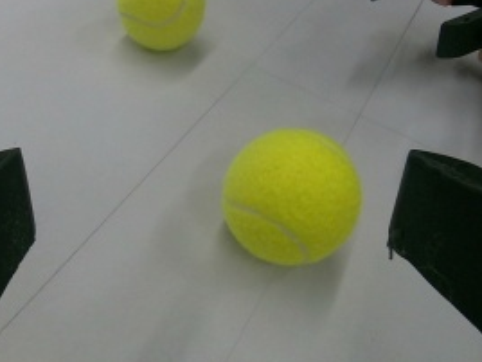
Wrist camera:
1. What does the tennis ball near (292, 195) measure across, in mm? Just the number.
62
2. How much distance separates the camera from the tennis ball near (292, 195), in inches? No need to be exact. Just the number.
7
